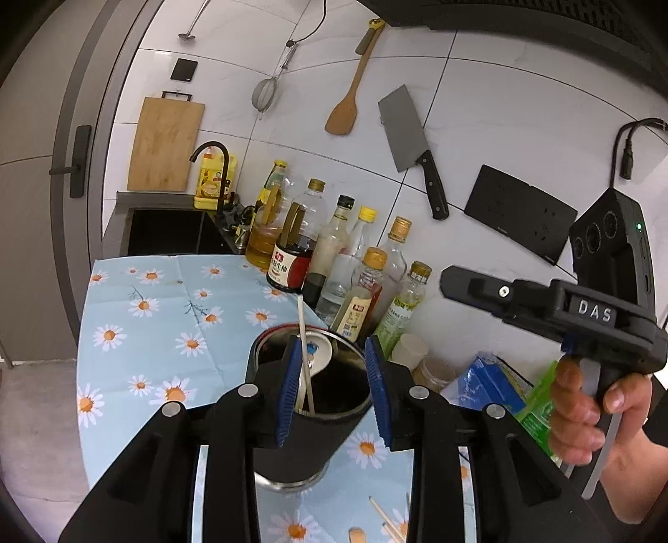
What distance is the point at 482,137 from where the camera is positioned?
1.072 ft

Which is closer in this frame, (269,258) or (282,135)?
(269,258)

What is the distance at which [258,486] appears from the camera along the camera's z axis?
20.4 centimetres

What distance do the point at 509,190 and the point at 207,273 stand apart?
24.21 inches

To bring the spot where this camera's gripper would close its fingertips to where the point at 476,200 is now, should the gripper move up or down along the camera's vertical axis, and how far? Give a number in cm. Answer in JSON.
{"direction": "up", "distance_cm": 15.7}

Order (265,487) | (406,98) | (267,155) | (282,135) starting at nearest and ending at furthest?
(265,487)
(406,98)
(282,135)
(267,155)

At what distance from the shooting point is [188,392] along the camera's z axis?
0.28m

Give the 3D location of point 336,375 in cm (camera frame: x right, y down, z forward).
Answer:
(0.1, 9.4, 24.0)

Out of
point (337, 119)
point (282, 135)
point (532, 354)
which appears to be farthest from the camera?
point (282, 135)

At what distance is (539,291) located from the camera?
0.331ft

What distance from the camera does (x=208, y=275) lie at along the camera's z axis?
0.54m

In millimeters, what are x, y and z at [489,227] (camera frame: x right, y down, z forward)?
(237, -80, 342)

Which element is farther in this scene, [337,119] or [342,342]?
[337,119]

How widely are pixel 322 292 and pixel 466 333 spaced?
290mm

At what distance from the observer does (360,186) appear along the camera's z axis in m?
0.53

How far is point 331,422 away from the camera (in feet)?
0.50

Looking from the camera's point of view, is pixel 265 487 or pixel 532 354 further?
pixel 532 354

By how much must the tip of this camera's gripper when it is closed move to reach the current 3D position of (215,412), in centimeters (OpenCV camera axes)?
(-3.7, 0.6, -6.5)

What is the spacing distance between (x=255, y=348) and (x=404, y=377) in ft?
0.43

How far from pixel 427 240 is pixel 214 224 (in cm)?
71.1

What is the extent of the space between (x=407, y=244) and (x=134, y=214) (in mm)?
888

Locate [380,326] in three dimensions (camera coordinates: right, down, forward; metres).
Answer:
(0.077, 0.082, 0.436)

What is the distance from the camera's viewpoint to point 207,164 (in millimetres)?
842

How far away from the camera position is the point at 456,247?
0.39 meters

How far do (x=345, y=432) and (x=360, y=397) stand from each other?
0.05 metres

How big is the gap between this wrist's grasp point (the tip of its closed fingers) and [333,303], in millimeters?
383

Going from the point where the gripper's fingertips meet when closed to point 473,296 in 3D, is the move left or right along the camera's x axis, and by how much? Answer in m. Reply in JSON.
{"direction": "right", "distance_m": 0.079}
